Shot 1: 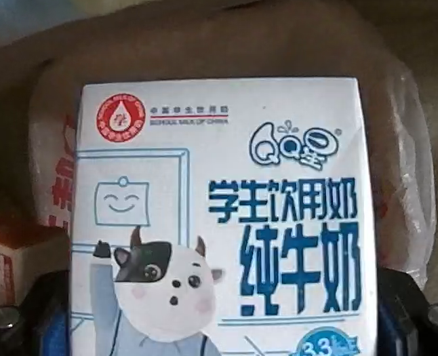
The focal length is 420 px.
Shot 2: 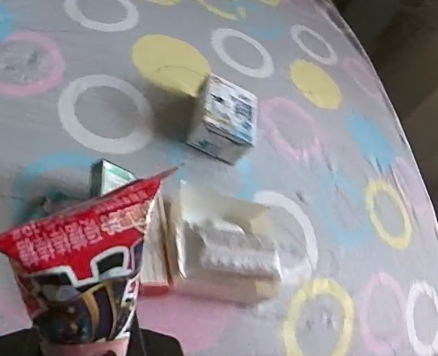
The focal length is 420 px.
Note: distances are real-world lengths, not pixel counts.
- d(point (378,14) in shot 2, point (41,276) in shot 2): 130.5 cm
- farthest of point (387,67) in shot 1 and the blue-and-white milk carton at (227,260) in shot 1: point (387,67) in shot 1
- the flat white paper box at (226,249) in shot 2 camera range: 34.7 cm
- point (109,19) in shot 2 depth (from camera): 51.4 cm
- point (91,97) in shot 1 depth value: 8.9 cm
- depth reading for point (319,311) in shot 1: 7.8 cm
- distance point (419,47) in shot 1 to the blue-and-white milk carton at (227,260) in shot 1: 41.5 cm
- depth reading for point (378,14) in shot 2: 114.2 cm
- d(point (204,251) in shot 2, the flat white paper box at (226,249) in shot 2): 2.0 cm
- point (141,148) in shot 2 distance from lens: 41.8 cm
